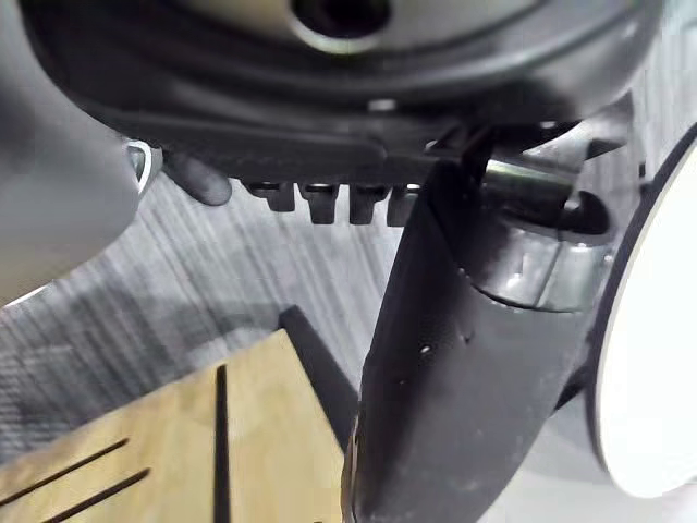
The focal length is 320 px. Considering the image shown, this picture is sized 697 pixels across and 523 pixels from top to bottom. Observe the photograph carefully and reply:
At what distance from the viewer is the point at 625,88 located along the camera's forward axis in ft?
0.15

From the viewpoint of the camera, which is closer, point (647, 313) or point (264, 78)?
point (264, 78)

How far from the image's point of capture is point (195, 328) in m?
0.62

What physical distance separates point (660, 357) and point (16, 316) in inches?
40.00

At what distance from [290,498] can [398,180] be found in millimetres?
296

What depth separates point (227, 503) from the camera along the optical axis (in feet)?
0.96

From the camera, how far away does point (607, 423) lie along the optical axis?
0.47 metres

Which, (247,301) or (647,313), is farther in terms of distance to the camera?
(247,301)

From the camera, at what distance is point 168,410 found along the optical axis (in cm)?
47.4

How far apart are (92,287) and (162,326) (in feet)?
0.42

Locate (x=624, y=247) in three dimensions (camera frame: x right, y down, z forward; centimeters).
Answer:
(38.8, -4.7, 48.3)

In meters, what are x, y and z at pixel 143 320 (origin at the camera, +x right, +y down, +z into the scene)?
(-0.395, 0.074, 0.587)

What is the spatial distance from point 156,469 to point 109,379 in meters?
0.32

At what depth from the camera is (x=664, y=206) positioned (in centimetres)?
43.6

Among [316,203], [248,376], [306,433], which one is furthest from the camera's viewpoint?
[248,376]

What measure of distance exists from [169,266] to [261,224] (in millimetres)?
179

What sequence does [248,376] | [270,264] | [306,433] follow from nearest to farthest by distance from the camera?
[306,433] → [248,376] → [270,264]

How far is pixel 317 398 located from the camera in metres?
0.39

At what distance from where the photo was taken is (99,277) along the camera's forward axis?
55.8 cm

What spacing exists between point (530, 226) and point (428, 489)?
56 mm

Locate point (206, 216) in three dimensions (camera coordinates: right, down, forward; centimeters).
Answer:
(-28.7, -11.6, 59.7)

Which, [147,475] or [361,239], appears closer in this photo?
[147,475]

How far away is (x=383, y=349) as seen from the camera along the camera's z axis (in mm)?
66
